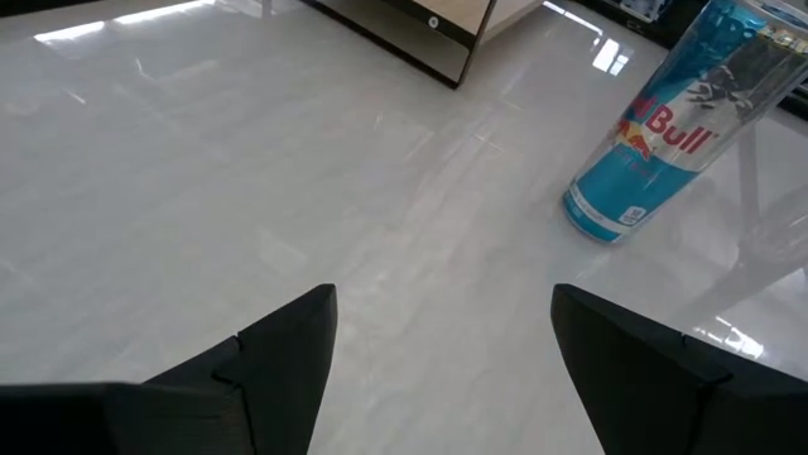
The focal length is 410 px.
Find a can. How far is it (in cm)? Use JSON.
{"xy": [734, 67], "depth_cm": 17.8}
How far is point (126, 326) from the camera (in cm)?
14.6
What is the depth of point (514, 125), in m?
0.323
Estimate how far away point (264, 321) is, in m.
0.082
